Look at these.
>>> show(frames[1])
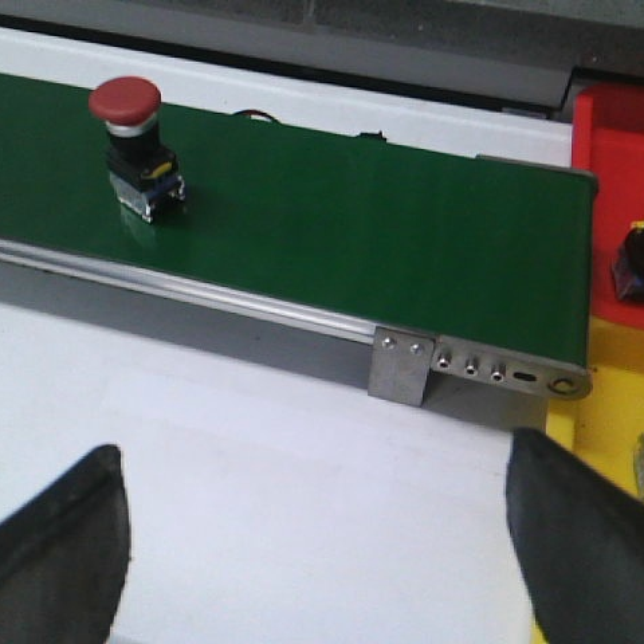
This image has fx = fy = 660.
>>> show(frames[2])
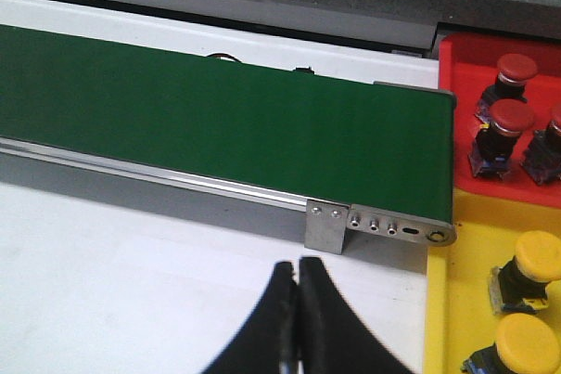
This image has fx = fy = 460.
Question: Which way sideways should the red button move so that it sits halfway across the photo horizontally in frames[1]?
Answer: right

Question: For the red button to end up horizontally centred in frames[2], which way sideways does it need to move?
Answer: left

